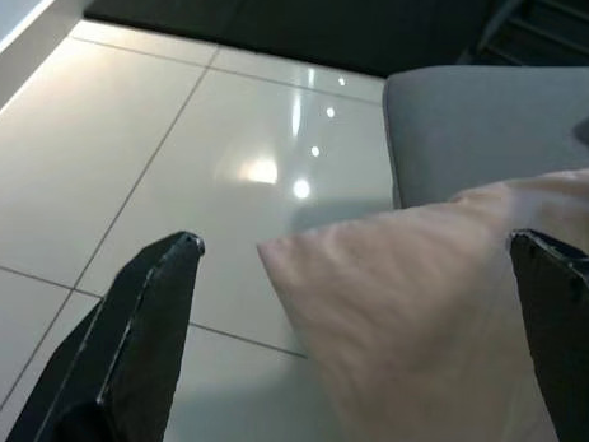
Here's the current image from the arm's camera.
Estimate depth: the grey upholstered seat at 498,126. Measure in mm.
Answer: About 554 mm.
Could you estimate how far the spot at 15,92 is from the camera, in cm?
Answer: 112.4 cm from the camera.
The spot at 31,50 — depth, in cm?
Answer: Around 113.2 cm.
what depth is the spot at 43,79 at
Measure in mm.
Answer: Its depth is about 1149 mm.
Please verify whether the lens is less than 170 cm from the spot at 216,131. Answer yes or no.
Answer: Yes.
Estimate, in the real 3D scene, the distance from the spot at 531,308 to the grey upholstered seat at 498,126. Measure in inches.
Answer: The distance is about 19.6 in.
